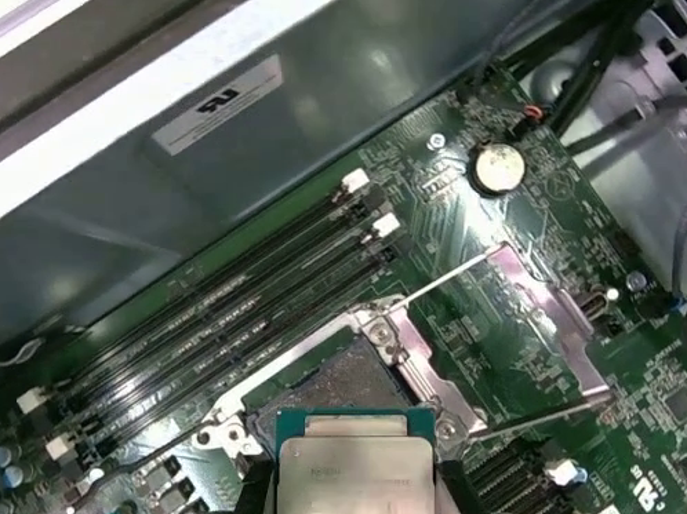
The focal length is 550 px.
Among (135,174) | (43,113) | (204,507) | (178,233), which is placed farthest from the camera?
(204,507)

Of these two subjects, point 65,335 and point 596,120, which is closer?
point 65,335

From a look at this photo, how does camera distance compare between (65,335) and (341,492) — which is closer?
(341,492)

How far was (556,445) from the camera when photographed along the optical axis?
20.6 cm

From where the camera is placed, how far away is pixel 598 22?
0.253 m

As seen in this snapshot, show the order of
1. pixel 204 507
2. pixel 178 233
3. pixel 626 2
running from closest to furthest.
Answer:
pixel 178 233 < pixel 204 507 < pixel 626 2

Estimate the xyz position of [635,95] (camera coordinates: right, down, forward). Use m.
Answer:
(0.133, -0.074, 0.254)

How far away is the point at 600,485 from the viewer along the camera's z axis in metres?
0.224

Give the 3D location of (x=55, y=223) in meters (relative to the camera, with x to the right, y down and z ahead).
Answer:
(-0.063, -0.007, 0.117)

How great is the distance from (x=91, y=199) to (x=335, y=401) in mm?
135

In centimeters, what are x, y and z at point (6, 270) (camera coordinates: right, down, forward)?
(-7.8, 0.3, 12.3)

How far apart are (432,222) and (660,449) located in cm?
13.2

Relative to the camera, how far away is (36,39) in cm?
7.2

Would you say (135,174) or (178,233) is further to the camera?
(178,233)

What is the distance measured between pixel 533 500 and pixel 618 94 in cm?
18.3

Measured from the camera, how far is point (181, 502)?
0.683 feet

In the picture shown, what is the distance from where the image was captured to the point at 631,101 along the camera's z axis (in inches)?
10.03

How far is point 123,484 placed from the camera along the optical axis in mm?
214

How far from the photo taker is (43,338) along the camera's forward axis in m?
0.200

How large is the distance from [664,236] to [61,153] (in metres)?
0.251

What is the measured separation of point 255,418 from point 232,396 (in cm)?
1.3

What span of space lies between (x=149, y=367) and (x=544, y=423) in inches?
6.35

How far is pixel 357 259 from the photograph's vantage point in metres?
0.223
